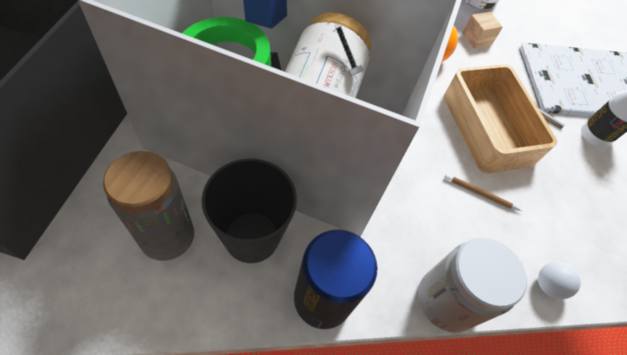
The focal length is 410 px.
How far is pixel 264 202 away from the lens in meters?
0.477

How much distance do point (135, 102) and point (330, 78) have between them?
211 mm

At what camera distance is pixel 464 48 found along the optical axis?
69.8 cm

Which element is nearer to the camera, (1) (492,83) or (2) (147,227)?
(2) (147,227)

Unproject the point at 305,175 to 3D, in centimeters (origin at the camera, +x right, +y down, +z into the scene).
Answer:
(-0.8, -0.2, 43.5)

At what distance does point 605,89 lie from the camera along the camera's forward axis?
66.8 cm

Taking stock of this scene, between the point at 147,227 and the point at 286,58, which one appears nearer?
the point at 147,227

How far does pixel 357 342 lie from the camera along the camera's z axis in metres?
0.447

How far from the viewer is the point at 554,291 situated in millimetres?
465

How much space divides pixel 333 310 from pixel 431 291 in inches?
4.82

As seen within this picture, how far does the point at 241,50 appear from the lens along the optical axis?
0.608 m

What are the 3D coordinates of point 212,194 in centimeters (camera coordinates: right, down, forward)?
(-10.2, 1.7, 41.9)

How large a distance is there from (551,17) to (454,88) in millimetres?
334

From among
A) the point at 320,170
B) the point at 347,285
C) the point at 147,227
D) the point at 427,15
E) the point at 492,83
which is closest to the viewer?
the point at 347,285

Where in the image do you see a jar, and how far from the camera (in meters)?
(472, 285), 0.373 meters

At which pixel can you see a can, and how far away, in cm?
[333, 278], 34.8 cm

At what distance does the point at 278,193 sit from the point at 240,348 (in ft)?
0.541

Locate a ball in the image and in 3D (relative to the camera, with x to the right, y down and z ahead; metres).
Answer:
(559,280), at (0.274, 0.115, 0.460)

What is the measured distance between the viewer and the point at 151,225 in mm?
378

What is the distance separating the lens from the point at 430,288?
43.2 cm
